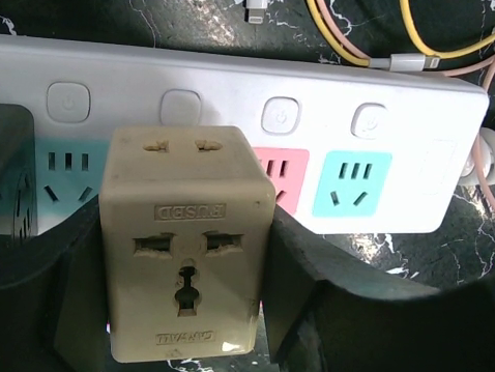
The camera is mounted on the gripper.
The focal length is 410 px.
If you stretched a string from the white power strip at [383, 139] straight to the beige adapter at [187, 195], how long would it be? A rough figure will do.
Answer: 12 centimeters.
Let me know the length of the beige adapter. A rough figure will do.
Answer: 7 centimeters.
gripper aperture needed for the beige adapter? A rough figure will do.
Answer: 4 centimeters.
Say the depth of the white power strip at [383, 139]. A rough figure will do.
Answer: 18 centimeters.
